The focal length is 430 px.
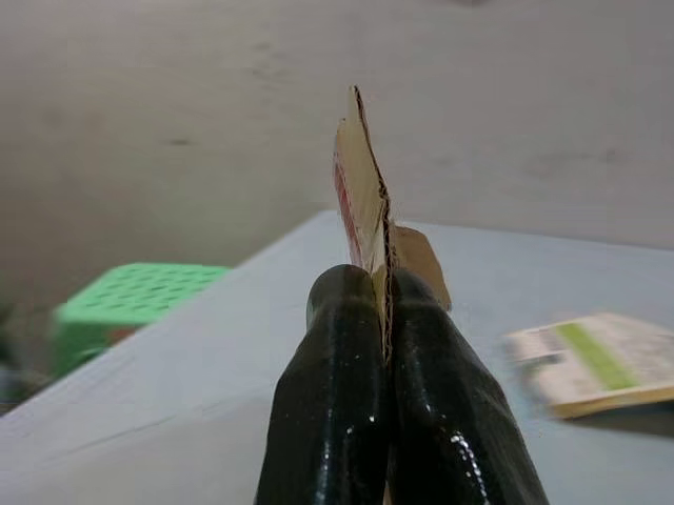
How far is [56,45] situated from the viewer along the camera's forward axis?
35.45 inches

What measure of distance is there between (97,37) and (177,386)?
0.891 meters

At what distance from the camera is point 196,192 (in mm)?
931

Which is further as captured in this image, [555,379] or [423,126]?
[423,126]

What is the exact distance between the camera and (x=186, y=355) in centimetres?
32.6

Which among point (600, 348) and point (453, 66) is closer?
point (600, 348)

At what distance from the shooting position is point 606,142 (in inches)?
34.24

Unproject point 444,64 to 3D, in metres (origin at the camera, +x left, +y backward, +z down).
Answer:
(-0.208, -0.857, -0.384)

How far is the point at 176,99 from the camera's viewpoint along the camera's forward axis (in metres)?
0.880

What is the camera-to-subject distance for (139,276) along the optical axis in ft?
2.727

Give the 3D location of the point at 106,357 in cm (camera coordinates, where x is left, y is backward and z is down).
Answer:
(17.4, -31.4, 7.6)

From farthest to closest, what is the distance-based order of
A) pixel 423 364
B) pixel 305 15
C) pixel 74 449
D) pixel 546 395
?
pixel 305 15 → pixel 546 395 → pixel 74 449 → pixel 423 364

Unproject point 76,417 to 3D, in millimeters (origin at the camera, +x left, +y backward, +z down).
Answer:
(159, -253, 98)

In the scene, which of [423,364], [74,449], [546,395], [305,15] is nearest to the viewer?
[423,364]

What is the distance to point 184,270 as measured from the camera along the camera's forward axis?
85.8 cm

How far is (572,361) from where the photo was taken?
1.035 ft

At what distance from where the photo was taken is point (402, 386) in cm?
6.1

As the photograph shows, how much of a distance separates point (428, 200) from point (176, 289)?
1.742 ft

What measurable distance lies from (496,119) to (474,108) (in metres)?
0.051

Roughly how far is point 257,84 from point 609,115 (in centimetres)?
71.8

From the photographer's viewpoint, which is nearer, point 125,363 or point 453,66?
point 125,363

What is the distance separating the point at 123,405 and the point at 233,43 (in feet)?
2.510

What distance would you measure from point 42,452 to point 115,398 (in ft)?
0.163
